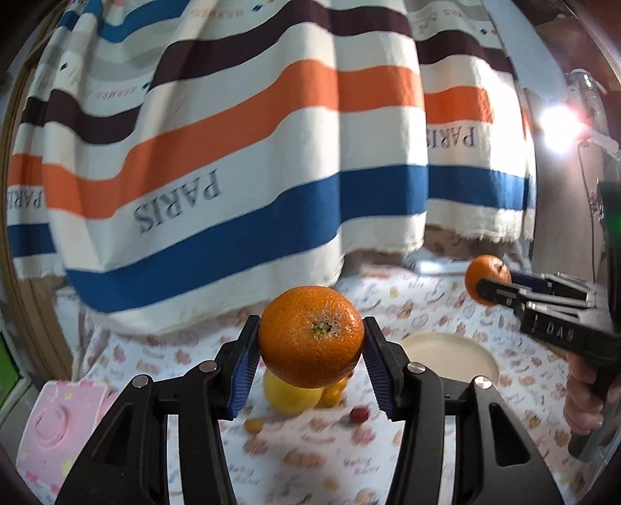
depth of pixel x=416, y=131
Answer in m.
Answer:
Close to 0.251 meters.
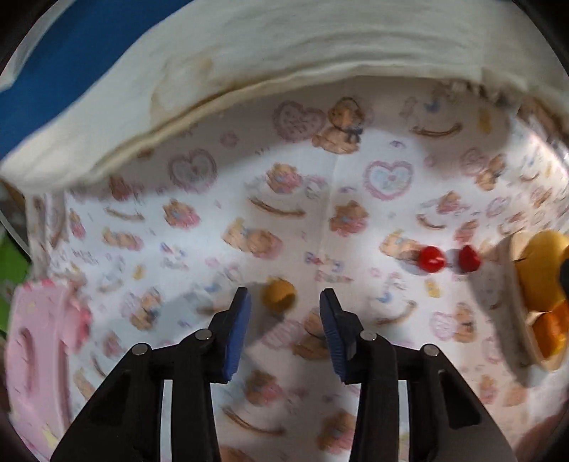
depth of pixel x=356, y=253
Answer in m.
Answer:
Close to 0.173 meters.
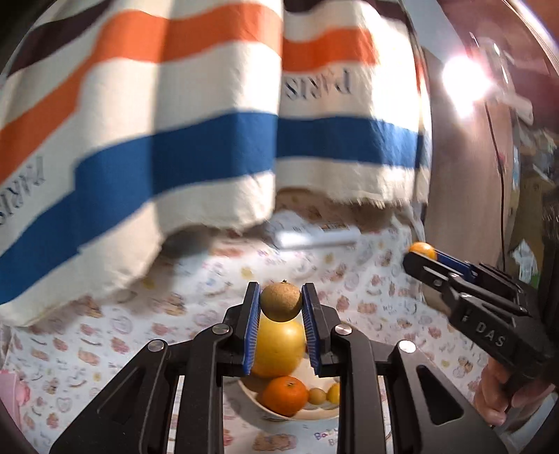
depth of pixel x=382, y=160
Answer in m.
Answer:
Close to 0.246 meters.
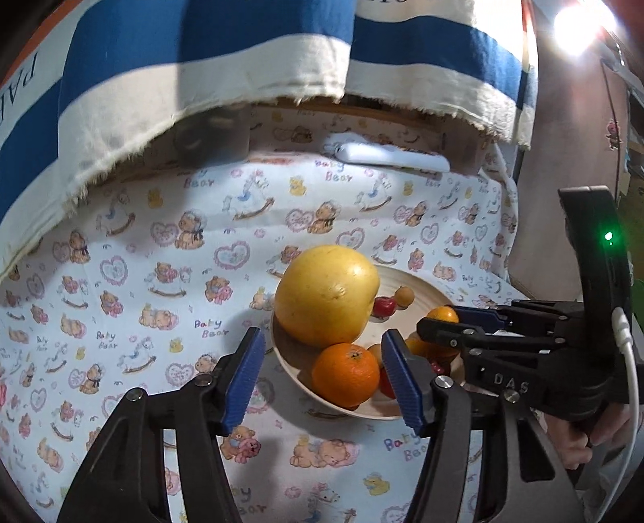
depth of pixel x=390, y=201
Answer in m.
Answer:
Close to 0.267 meters.
